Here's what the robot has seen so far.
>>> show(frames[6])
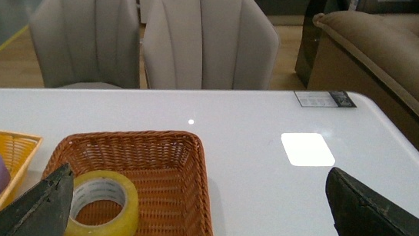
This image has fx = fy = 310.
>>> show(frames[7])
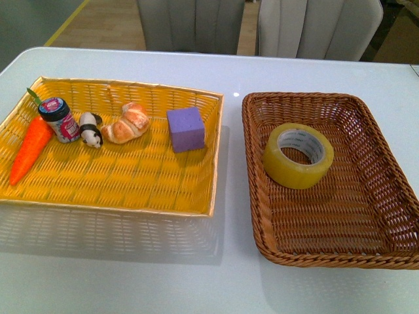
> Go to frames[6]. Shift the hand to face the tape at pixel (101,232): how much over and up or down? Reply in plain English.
Just 102 millimetres to the left and 266 millimetres down.
